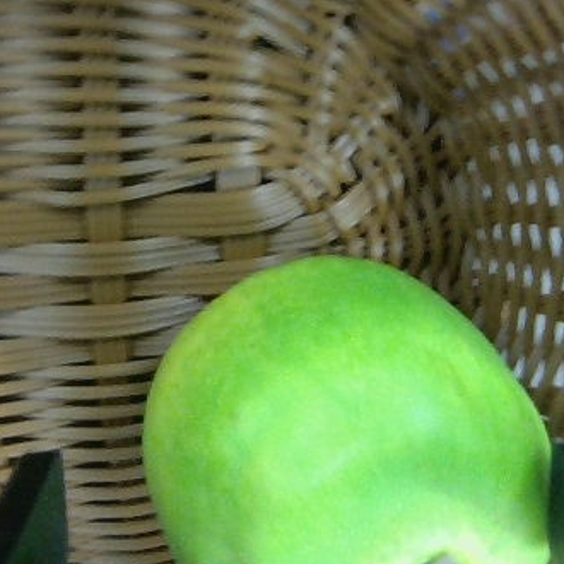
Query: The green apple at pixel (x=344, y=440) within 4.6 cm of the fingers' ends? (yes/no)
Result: yes
